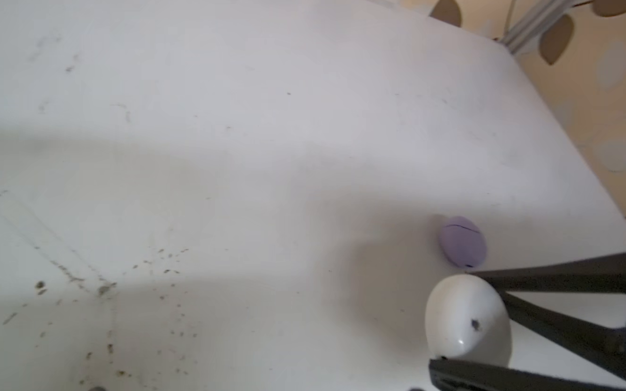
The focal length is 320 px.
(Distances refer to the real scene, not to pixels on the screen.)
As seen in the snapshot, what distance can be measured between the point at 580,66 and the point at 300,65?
64.5 cm

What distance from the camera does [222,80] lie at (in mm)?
305

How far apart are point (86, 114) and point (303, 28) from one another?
0.966ft

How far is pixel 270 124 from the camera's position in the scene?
30.6 centimetres

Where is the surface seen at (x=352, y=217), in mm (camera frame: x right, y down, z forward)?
(34, 20, 297)

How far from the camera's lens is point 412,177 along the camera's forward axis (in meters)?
0.37

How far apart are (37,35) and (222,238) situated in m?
0.21

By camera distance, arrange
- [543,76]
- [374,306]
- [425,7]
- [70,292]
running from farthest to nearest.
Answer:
[543,76] → [425,7] → [374,306] → [70,292]

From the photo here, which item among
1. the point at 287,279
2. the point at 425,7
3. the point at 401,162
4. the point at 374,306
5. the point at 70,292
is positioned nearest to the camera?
the point at 70,292

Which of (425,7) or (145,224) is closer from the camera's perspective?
(145,224)

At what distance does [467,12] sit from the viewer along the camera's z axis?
72.3 centimetres

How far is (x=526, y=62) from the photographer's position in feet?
2.69

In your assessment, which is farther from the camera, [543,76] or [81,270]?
[543,76]

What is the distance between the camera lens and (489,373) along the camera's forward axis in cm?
13.3

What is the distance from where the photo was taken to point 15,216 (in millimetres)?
159

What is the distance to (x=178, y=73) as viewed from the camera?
28.0 centimetres

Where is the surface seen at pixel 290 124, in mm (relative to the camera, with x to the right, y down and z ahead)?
(-25, -64, 320)

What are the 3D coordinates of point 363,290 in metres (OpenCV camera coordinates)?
(0.039, 0.073, 0.262)

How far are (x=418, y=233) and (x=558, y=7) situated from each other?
0.68m

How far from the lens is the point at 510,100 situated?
0.64 meters

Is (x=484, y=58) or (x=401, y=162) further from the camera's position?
(x=484, y=58)

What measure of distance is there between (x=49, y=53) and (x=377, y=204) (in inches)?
11.97

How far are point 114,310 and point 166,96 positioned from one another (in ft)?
0.56
